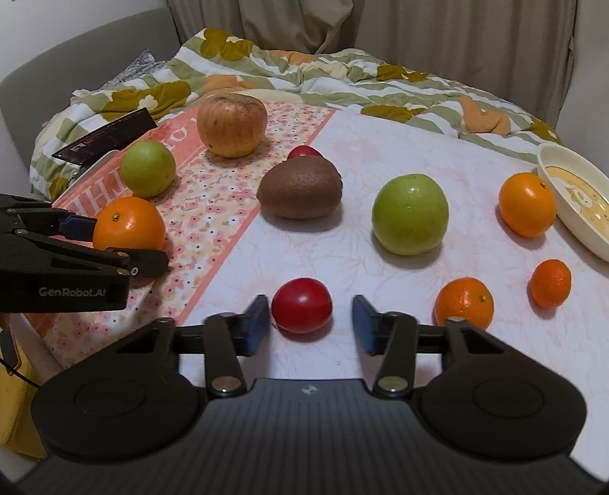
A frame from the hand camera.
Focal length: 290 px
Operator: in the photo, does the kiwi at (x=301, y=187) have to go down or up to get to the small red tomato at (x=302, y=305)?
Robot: down
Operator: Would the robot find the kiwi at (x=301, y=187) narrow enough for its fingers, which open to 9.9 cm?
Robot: yes
